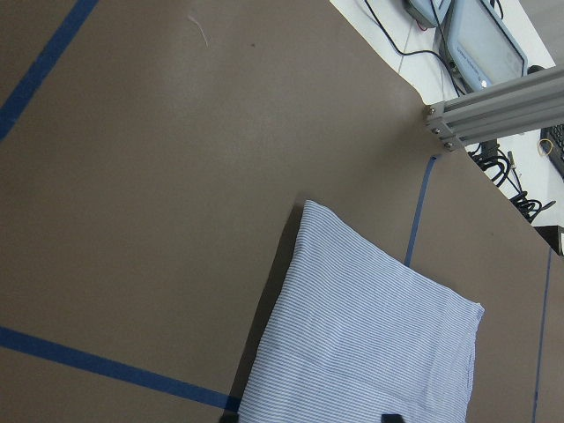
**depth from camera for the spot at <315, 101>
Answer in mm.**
410

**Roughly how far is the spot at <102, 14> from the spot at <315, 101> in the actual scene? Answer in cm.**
20.4

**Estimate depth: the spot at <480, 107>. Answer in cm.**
46.9

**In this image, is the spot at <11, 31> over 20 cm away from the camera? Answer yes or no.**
yes

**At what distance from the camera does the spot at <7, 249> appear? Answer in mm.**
236

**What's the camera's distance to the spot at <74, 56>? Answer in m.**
0.270

